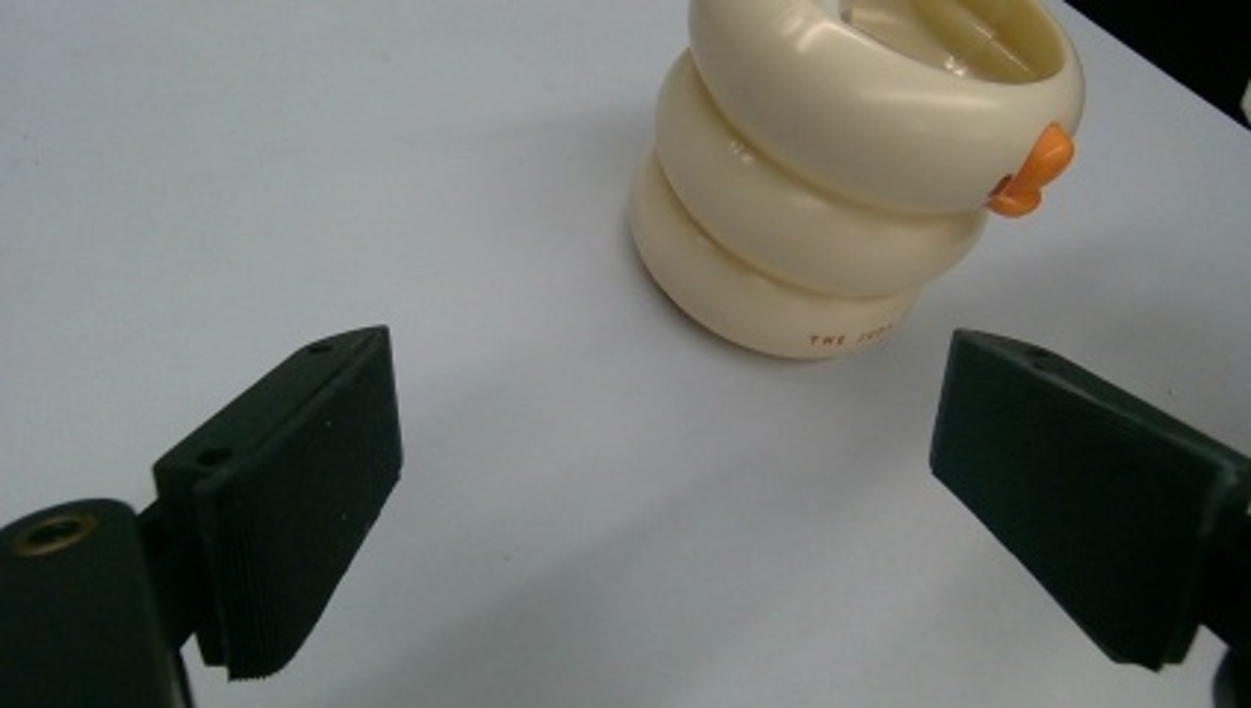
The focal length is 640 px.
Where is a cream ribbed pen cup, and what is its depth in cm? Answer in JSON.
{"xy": [865, 119], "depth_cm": 13.6}
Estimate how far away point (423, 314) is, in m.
0.188
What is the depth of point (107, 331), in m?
0.164
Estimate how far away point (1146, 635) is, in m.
0.072
